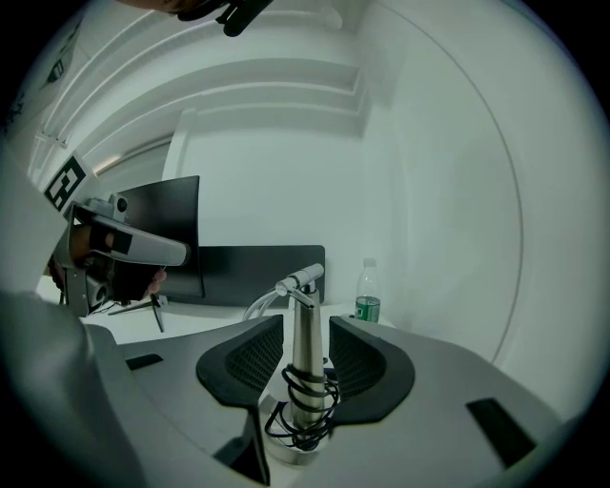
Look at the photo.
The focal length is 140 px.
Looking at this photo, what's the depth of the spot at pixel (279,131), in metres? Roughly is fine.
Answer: About 0.58 m.
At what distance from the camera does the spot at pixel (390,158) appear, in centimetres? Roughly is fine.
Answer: Somewhere near 51 cm.
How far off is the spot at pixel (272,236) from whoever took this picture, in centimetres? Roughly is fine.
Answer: Looks like 57 cm.
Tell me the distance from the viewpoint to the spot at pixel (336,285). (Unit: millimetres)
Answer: Its depth is about 608 mm.
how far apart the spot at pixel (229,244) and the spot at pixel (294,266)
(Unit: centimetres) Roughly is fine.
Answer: Best guess: 28 cm.
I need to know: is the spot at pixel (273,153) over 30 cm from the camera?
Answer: Yes.
